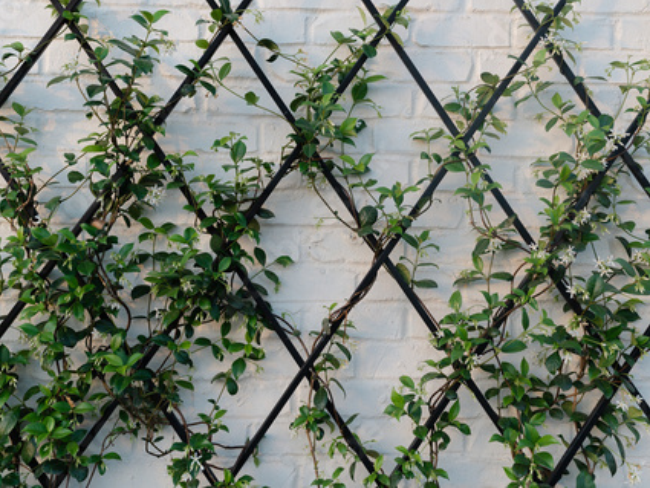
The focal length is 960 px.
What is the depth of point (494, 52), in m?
2.171
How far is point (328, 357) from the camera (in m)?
2.084
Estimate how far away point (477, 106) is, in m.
2.123
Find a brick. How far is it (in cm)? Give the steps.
Pixel: (462, 31)
Edge pixels: (415, 29), (508, 31)
Apparent size = √((508 - 415)² + (31 - 29)²) = 93 px
Physical size ≈ 21.0 cm
Depth = focal length × physical size / apparent size = 960 × 21.0 / 93 = 216.8 cm
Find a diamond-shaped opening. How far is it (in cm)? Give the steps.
Pixel: (381, 366)
Edge pixels: (386, 470), (387, 276)
Apparent size = √((387 - 386)² + (470 - 276)²) = 194 px
Physical size ≈ 42.9 cm
Depth = focal length × physical size / apparent size = 960 × 42.9 / 194 = 212.3 cm
